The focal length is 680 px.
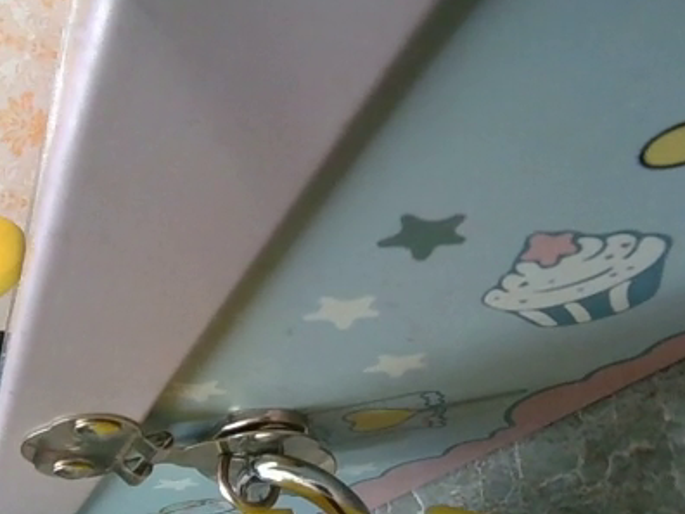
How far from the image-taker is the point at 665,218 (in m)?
0.055

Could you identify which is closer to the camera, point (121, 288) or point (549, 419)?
point (121, 288)

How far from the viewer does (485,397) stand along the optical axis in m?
0.087

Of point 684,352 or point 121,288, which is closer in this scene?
point 121,288

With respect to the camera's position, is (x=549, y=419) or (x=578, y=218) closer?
(x=578, y=218)

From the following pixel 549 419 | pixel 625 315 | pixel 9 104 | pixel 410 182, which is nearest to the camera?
pixel 410 182

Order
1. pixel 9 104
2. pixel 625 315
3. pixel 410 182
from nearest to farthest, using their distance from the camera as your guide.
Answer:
pixel 410 182
pixel 625 315
pixel 9 104

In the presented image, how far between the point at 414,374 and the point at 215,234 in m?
0.036

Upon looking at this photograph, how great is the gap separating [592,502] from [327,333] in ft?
0.166

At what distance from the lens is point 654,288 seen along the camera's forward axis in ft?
0.214

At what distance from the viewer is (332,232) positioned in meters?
0.054

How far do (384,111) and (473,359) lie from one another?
0.130ft

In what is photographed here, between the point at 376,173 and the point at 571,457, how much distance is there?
66 mm

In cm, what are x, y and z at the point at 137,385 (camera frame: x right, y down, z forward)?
(-2.1, 1.3, 7.1)

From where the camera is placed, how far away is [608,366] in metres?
0.082

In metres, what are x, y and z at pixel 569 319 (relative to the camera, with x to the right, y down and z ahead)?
(0.024, 0.006, 0.069)

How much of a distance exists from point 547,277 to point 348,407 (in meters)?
0.034

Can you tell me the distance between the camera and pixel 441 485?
0.121 metres

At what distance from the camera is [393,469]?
0.113 metres

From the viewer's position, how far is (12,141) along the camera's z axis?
63.6 centimetres

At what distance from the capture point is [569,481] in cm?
9.5

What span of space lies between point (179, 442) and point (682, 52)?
7.3cm

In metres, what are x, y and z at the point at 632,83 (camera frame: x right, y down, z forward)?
(0.018, -0.011, 0.042)
